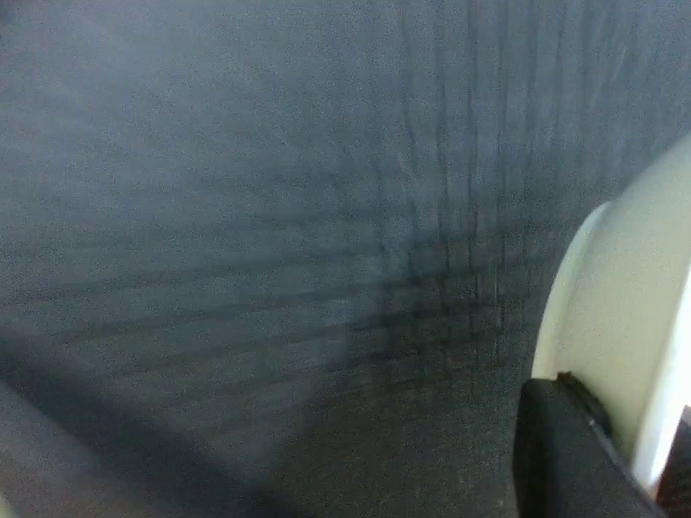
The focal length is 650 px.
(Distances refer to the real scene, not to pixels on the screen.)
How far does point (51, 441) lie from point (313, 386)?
2.61 inches

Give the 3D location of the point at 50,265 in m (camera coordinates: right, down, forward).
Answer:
(-0.065, 0.002, 0.143)

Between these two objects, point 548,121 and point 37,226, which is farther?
point 548,121

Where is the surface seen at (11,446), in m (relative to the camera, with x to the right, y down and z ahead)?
(-0.075, 0.042, 0.145)

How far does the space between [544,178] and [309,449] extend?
10.8 cm

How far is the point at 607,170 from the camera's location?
0.21 meters

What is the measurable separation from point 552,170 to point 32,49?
5.77 inches

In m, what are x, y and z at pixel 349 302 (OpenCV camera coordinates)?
(0.001, 0.012, 0.179)

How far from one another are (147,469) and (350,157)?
94 millimetres

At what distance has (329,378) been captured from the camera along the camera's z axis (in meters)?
0.18

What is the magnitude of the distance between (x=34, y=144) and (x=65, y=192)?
1.2 centimetres

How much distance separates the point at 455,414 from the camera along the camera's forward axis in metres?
0.20

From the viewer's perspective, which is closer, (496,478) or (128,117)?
(128,117)

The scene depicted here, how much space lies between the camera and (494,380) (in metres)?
0.21

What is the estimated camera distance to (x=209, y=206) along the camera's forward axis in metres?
0.15

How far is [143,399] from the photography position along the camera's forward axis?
0.16 meters

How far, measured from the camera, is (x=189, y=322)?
15.9 cm

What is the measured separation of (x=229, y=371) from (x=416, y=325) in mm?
57

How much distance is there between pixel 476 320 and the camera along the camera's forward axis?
0.20 metres

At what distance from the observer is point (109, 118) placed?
145 millimetres
